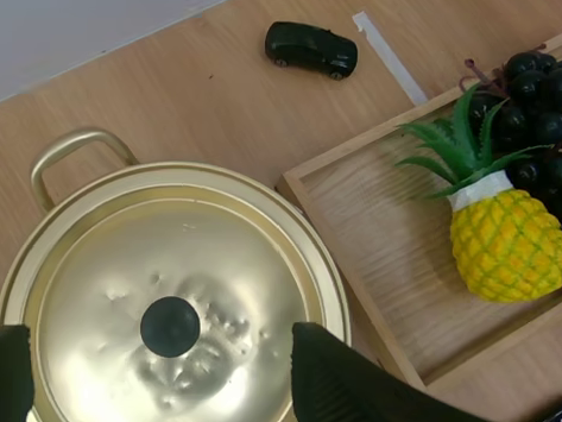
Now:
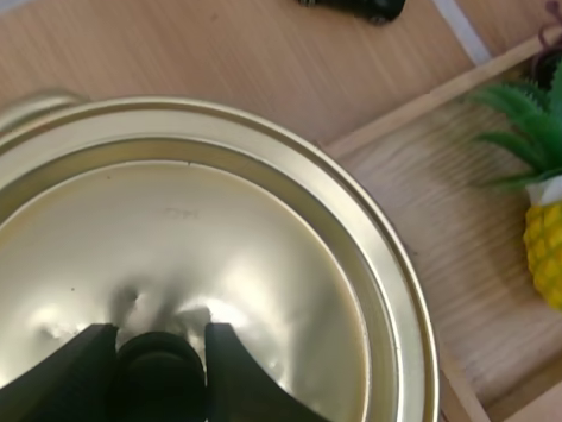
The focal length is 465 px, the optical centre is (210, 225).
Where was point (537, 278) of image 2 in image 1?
[459, 269]
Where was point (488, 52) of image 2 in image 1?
[426, 97]
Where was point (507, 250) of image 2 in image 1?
[443, 250]
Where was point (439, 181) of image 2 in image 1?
[384, 196]
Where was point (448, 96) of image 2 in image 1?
[387, 131]
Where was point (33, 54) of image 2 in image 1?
[76, 105]
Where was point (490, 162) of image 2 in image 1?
[427, 181]
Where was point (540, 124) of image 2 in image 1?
[448, 148]
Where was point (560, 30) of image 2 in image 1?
[476, 80]
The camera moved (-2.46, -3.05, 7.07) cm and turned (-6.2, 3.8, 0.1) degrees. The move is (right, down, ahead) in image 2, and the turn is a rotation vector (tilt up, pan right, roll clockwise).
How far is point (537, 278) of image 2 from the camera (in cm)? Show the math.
Match in image 1: (459, 269)
Lens distortion: small
Corrected for the turn = (459, 269) rotated by (6.2, -3.8, -0.1) degrees = (420, 218)
Parallax in x = 420 - 537 = -117 px
Pixels from centre = 420 - 210 = 210 px
Depth = (focal length * move right - pixels from centre * move ahead) / parallax = (465 * (-2.46) - 210 * 7.07) / (-117) = (-1143.9 - 1484.7) / (-117) = -2628.6 / (-117) = 22.5 cm
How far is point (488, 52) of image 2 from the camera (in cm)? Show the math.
Match in image 1: (426, 97)
Lens distortion: small
Corrected for the turn = (426, 97) rotated by (6.2, -3.8, -0.1) degrees = (396, 45)
Parallax in x = 396 - 488 = -92 px
Pixels from centre = 396 - 210 = 186 px
Depth = (focal length * move right - pixels from centre * move ahead) / parallax = (465 * (-2.46) - 186 * 7.07) / (-92) = (-1143.9 - 1315.02) / (-92) = -2458.92 / (-92) = 26.7 cm
